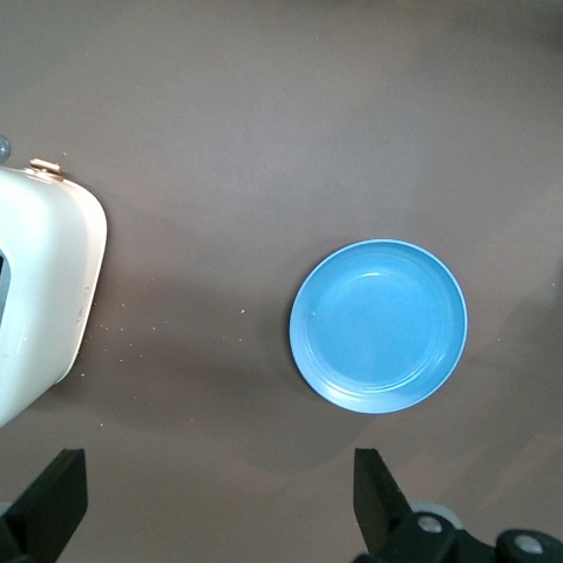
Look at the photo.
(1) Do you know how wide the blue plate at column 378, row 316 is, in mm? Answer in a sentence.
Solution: For the blue plate at column 378, row 316, the width is 199 millimetres.
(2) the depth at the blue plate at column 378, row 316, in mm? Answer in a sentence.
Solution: Along the camera's viewing axis, the blue plate at column 378, row 316 is 524 millimetres out.
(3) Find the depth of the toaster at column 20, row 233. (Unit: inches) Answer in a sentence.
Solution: Relative to the camera, the toaster at column 20, row 233 sits at a depth of 13.5 inches.
